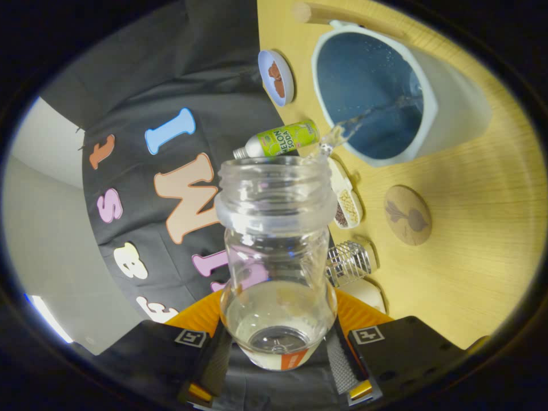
- What's the camera's distance to the spot at (139, 253), in centimetres?
- 78.6 cm
- Camera distance of the spot at (170, 173), in centimetres?
- 76.5 cm
- Depth estimate for the spot at (164, 266), please. Measure in centimetres.
- 78.1 cm
- Checking: how far is the spot at (394, 327) from my camera right now, in centimetres?
- 5.6 cm
